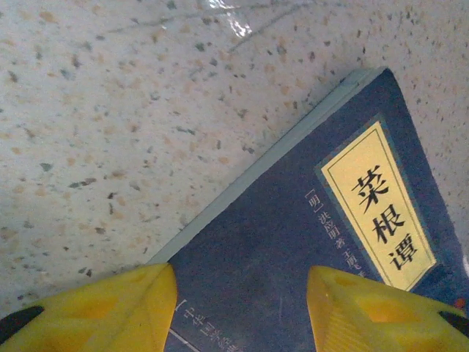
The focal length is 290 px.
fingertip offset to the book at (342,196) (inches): right 1.6, up 0.6, forward 1.2
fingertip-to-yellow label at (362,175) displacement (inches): right 1.9, up 0.8, forward 1.4
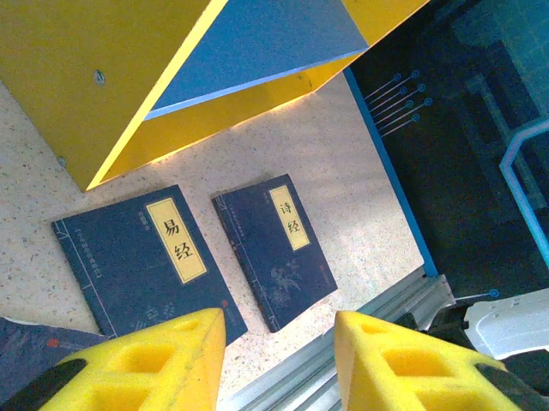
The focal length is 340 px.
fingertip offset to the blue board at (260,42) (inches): left 0.9, up 2.6, forward 13.3
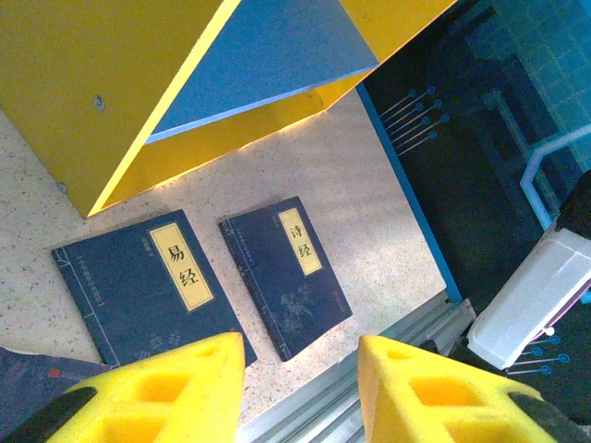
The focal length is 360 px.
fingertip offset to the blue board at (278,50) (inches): left 1.1, up 2.4, forward 15.4
